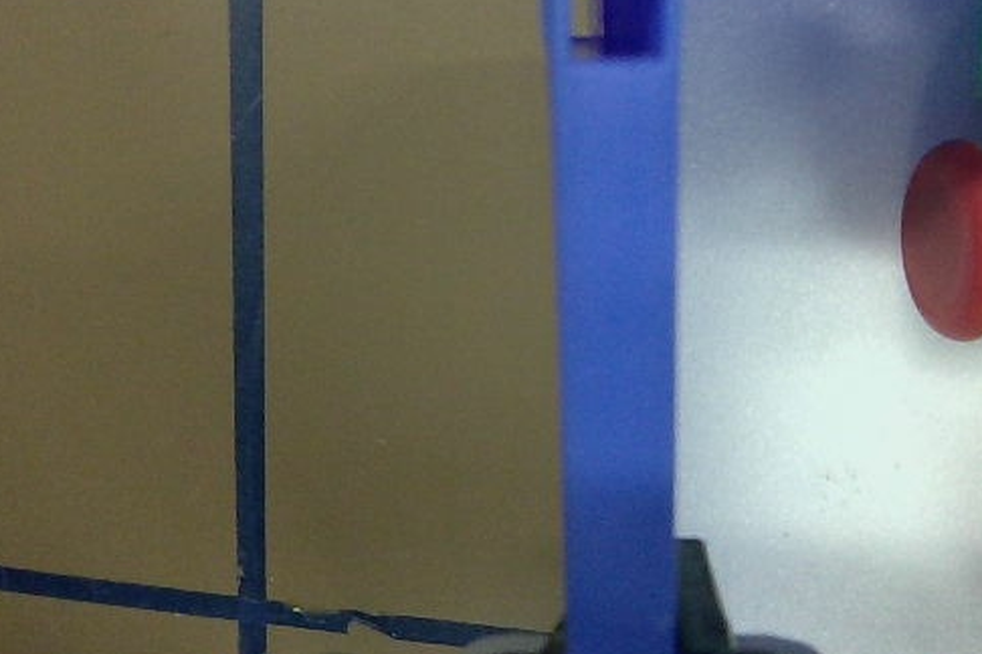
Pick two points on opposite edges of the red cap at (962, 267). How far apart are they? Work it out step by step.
Physical span ≈ 5.4 cm
Edges: (962, 142), (962, 340)
Span in the image = 340 - 142 = 198 px
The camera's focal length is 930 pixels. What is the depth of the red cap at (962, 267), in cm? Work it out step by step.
Distance = focal length · physical span / span in the image = 930 · 5.4 / 198 = 25.4 cm
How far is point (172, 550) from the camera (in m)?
0.331
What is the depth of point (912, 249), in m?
0.275
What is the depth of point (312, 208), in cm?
29.7
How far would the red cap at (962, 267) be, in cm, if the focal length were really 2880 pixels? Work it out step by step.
Distance = focal length · physical span / span in the image = 2880 · 5.4 / 198 = 78.5 cm
